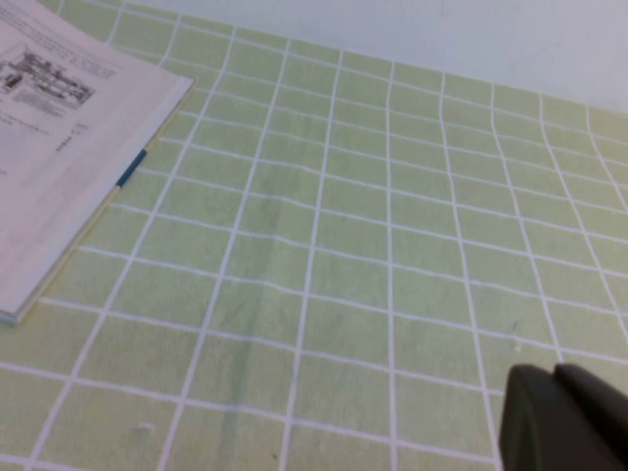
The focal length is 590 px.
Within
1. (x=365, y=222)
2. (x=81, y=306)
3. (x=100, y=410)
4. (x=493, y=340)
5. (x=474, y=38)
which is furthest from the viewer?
(x=474, y=38)

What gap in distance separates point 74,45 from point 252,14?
0.168 metres

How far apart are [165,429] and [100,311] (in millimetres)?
73

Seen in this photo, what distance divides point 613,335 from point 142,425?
0.277 meters

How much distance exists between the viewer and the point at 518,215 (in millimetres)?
436

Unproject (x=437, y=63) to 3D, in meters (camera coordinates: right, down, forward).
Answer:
(0.120, -0.178, 0.576)

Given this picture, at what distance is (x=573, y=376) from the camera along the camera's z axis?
10.8 cm

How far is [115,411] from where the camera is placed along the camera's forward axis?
25.6 centimetres

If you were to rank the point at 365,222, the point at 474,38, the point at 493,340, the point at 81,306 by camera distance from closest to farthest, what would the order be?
the point at 81,306 < the point at 493,340 < the point at 365,222 < the point at 474,38

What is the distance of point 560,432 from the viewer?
0.294 feet

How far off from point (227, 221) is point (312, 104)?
17.5 centimetres

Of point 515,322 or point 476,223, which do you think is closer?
point 515,322

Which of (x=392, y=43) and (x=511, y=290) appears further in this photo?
(x=392, y=43)

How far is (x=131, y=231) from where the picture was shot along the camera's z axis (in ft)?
1.112

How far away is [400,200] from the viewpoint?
419 millimetres

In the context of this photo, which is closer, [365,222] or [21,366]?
[21,366]

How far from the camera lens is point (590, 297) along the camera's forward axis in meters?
0.384

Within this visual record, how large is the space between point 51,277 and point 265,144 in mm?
188

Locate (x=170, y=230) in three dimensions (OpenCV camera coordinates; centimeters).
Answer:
(-8.2, -1.1, 34.6)

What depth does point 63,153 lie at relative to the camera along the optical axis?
367mm

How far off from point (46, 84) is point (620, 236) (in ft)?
1.385

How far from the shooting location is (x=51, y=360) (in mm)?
268

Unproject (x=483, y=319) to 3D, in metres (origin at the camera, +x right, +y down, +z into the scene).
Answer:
(0.099, 0.041, 0.347)
